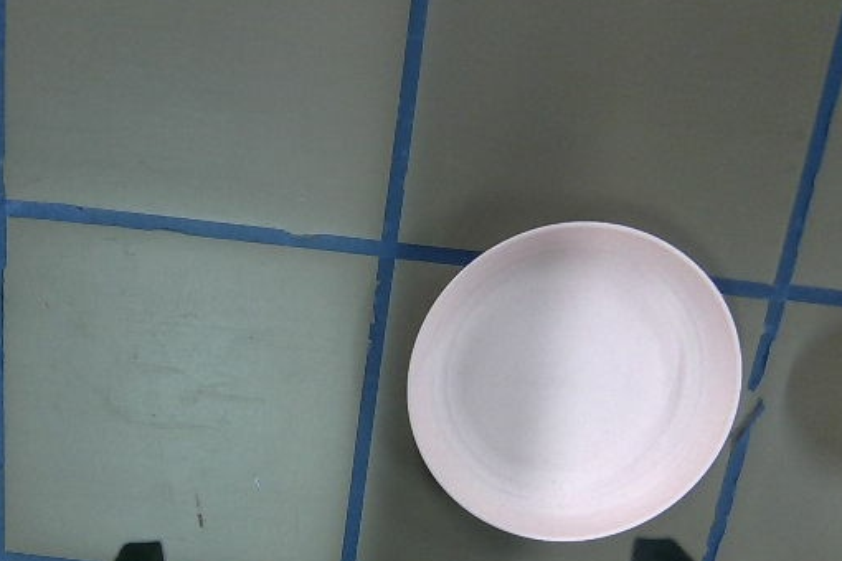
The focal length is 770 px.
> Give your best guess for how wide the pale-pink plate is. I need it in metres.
0.197m
